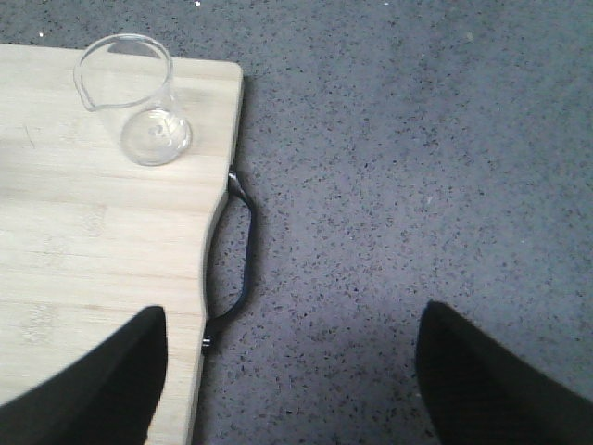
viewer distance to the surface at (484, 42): 36.3 centimeters.
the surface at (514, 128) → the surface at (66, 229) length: 30.1 centimeters.
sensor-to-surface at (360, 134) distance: 31.8 centimeters.
